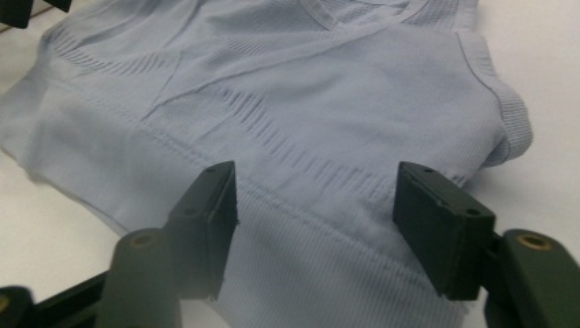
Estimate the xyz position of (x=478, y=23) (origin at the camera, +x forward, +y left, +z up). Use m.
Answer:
(0.232, -0.148, 0.110)

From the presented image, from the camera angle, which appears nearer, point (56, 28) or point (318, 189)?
point (318, 189)

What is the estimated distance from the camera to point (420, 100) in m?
0.144

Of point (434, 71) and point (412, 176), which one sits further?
point (434, 71)

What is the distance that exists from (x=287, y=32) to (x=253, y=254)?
15.2cm

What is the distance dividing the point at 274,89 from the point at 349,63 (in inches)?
1.84

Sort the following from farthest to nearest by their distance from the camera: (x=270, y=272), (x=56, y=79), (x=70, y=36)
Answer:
(x=70, y=36), (x=56, y=79), (x=270, y=272)

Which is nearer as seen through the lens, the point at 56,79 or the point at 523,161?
the point at 523,161

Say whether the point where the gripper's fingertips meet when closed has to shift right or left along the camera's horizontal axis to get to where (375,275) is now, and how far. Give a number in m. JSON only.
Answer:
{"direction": "right", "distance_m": 0.022}

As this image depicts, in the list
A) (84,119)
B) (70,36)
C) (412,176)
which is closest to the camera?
(412,176)

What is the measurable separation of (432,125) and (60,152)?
0.204 m

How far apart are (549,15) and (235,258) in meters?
0.288

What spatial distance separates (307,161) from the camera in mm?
134

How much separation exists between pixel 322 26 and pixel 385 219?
0.522ft

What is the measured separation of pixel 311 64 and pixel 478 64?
0.279 ft

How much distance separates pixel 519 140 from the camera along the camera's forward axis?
128 millimetres

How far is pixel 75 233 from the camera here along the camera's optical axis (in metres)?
0.159

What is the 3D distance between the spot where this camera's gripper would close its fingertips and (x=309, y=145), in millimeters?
31

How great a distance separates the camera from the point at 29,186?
0.182 m

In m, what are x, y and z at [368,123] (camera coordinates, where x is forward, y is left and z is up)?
(0.143, -0.038, 0.019)

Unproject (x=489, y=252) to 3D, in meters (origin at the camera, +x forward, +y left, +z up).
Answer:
(0.065, -0.044, -0.020)

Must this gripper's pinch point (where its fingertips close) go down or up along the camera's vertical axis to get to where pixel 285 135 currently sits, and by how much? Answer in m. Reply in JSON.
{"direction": "up", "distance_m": 0.020}

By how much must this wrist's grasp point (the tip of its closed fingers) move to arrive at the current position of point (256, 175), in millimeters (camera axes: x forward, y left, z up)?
(17, 23, 1)

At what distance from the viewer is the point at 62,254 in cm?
15.2

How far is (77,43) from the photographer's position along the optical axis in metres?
0.210

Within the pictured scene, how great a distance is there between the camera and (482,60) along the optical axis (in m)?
0.148

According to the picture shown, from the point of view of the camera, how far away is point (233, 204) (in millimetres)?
95
